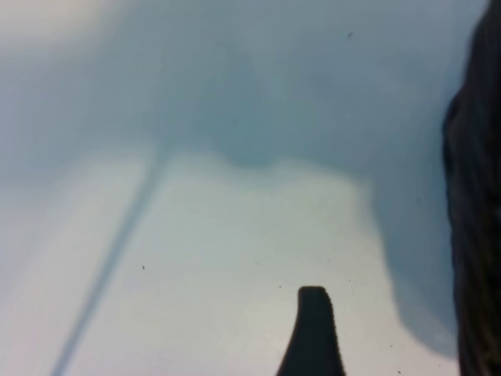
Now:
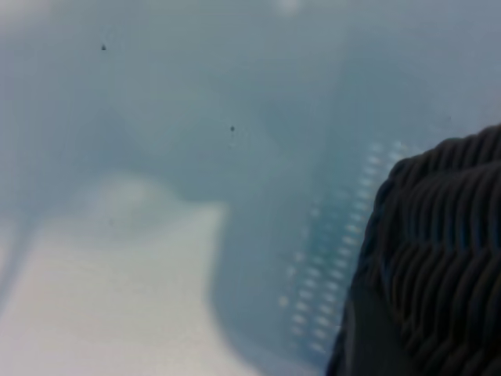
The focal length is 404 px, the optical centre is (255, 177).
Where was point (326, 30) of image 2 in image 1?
out of view
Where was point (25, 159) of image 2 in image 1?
[155, 104]
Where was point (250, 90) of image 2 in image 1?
[343, 43]
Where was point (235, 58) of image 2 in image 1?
[330, 14]
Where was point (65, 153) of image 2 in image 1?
[185, 100]
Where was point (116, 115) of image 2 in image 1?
[226, 68]
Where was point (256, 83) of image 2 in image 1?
[349, 36]
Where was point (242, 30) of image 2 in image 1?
out of view
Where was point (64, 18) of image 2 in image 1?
out of view
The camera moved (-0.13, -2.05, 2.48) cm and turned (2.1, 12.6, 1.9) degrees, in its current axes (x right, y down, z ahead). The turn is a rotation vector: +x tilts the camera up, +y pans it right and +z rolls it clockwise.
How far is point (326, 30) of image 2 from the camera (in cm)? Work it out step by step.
In image 1: out of view, so can't triangulate
Estimated depth ~ 19.1 cm
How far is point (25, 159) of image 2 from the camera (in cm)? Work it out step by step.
In image 1: (155, 104)
Lens distortion: small
With the camera's turn undone = (155, 104) rotated by (-2.1, -12.6, -1.9) degrees = (52, 119)
Parallax in y = 119 - 159 = -40 px
Pixels from centre = 119 - 177 = -58 px
Depth = (focal length * move down - pixels from centre * move ahead) / parallax = (404 * (-2.05) - (-58) * 2.48) / (-40) = (-828.2 - (-143.84)) / (-40) = -684.36 / (-40) = 17.1 cm
